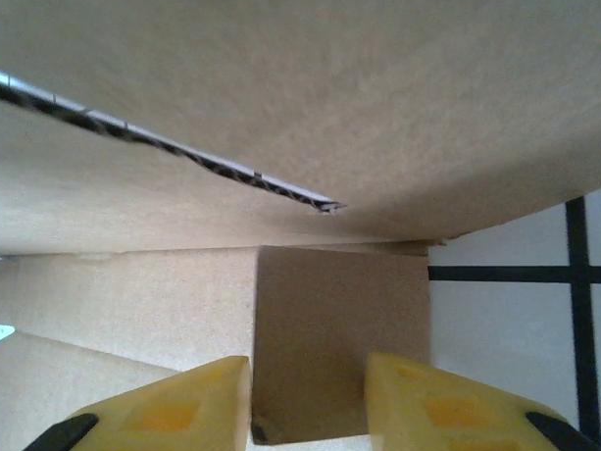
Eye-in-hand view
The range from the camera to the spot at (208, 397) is 6.9cm.
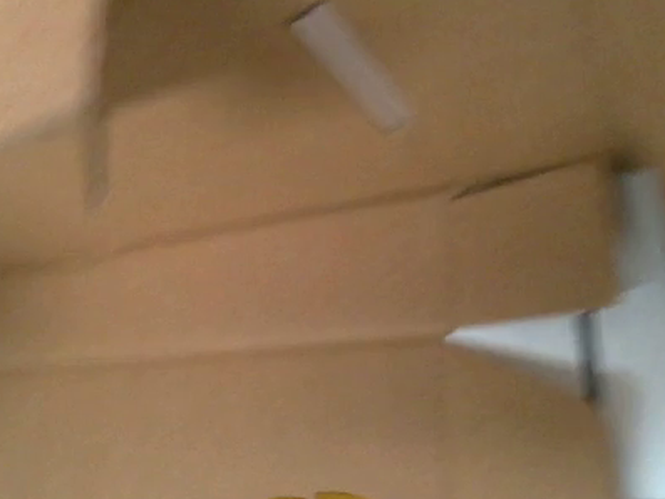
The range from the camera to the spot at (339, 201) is 24.3cm.
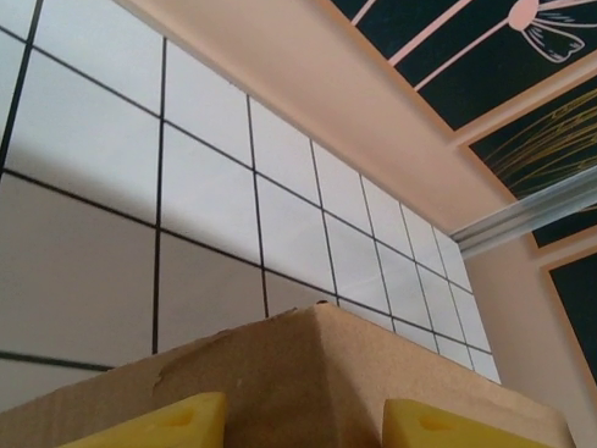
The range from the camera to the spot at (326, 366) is 8.8cm.
